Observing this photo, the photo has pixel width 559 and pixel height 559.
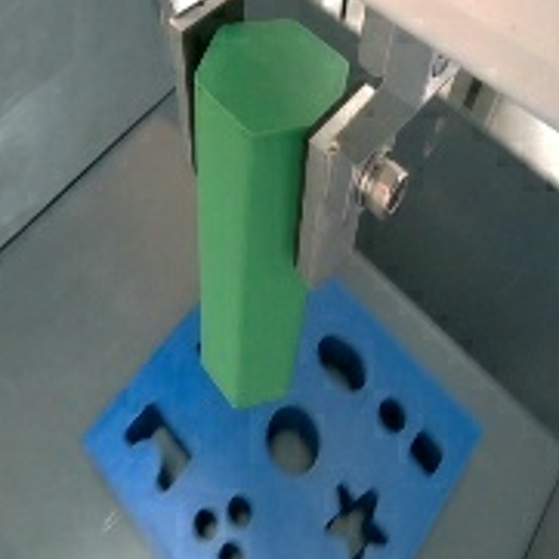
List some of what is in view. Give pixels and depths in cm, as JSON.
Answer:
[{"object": "board", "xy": [189, 492], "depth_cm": 36.2}]

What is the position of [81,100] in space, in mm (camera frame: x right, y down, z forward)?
(-222, -151, 527)

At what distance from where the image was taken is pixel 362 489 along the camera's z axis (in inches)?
14.68

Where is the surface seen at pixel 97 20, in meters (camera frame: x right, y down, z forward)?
(-0.207, -0.222, 0.534)

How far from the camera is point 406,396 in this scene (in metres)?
0.41

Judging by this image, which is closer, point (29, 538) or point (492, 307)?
point (29, 538)

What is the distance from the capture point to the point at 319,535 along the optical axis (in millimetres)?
357

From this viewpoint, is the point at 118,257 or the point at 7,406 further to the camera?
the point at 118,257

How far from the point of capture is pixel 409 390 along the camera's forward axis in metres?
0.41

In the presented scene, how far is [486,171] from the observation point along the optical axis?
0.40 m

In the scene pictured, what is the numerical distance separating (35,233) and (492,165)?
0.44m

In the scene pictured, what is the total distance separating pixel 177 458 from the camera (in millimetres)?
415

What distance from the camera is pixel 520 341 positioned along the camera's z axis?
1.419 feet

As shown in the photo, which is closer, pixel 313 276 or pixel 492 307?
pixel 313 276

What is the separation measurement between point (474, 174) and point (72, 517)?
39.7cm

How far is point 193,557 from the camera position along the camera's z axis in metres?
0.34

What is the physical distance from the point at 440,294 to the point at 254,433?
0.687 feet

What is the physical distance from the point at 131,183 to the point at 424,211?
0.31 m
